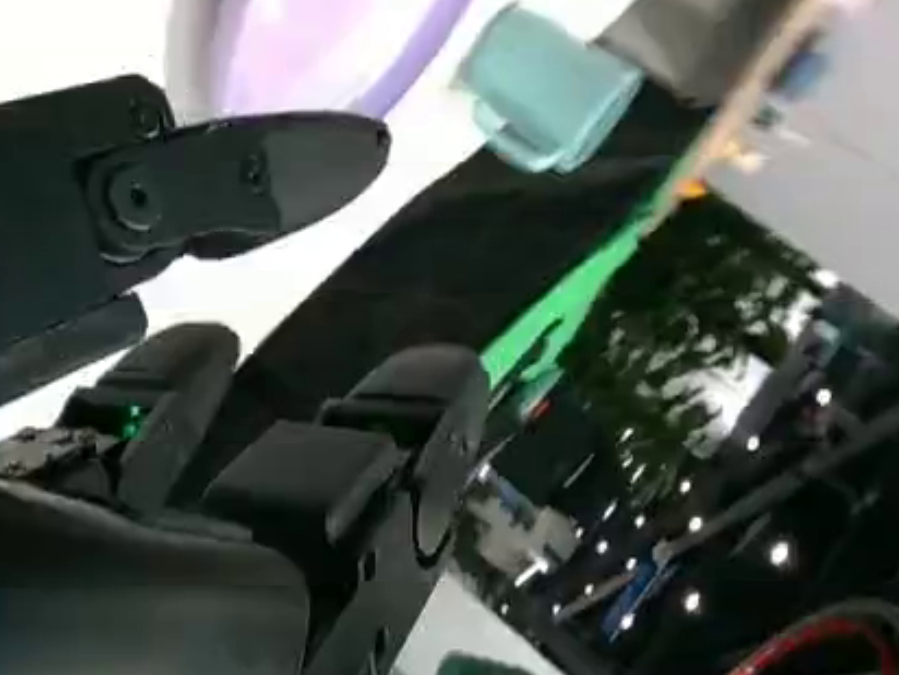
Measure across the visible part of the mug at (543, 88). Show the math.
True size ≈ 8.8 cm
Edge pixels: (504, 156), (573, 37)
Size in the image = √((573 - 504)² + (156 - 37)²) = 138 px
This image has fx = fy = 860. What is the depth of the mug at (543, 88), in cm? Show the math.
Distance from the camera = focal length × true size / size in the image = 860 × 8.8 / 138 = 54.8 cm
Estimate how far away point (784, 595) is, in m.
5.061
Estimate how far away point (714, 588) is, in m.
5.295
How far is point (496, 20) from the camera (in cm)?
56.0
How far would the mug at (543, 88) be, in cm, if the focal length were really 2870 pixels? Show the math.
Distance from the camera = focal length × true size / size in the image = 2870 × 8.8 / 138 = 183.0 cm
